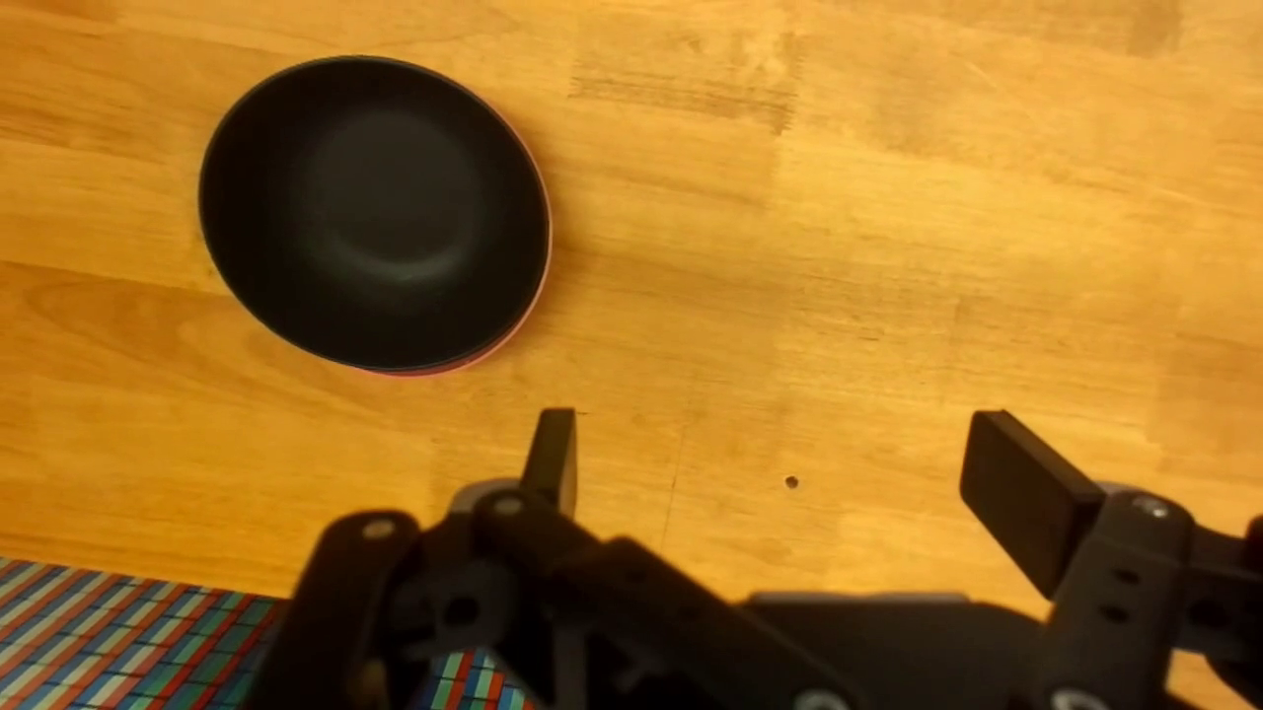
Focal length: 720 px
The real-world width of the black bowl is close to 19.6 centimeters.
Measured from the camera, the black bowl is 44.7 centimeters away.
